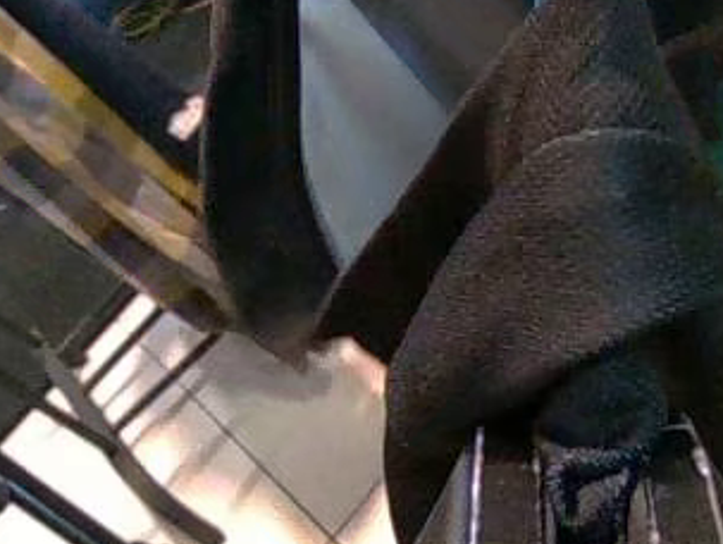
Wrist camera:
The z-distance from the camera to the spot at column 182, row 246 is 36.4 in.
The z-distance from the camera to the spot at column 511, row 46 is 4.1 in.
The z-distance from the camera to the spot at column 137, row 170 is 33.9 in.
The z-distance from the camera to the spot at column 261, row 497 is 46.3 in.
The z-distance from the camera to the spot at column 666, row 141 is 3.6 in.
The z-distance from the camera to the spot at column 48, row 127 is 33.0 in.
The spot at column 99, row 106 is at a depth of 32.6 in.
